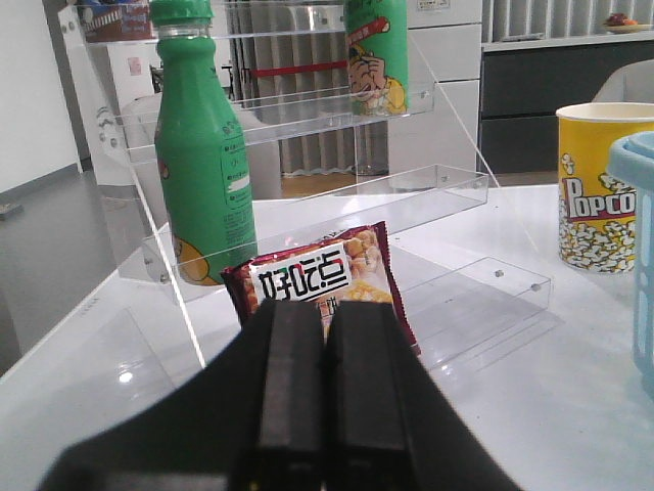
1. How far away does the spot at pixel <121, 161> sit from the point where this was shot? (Unit: mm) A rough figure will do. Say it as you would aloud.
four hundred forty millimetres
2. Which of the two, the spot at pixel <203, 373> or the spot at pixel <109, 414>, is further from the camera?
the spot at pixel <109, 414>
3. How far back from the lens is the maroon-edged cracker packet at pixel <322, 281>? (Unit: mm) A rough figure will do. Say it as you would aloud.
three hundred seventy-eight millimetres
4. 50 millimetres: is the spot at pixel <285, 365> farther than that from the camera? True or false?
true
5. Pick the farther one: the spot at pixel <495, 211> or the spot at pixel <601, 205>.
the spot at pixel <495, 211>
6. Length of the straight line joining the maroon-edged cracker packet at pixel <322, 281> and the spot at pixel <395, 388>? (Unit: mm) A rough figure will do. Say it as you would aloud.
two hundred ninety-five millimetres
7. Report the depth value at the spot at pixel <395, 388>. (Unit: mm) A rough figure will do. Say it as you would aloud.
eighty-three millimetres
8. Not the pixel distance, the real one: how far is the spot at pixel <601, 205> from the spot at pixel <495, 211>? (Unit: mm) A rough figure will do. Say it as you would aloud.
two hundred sixty-two millimetres
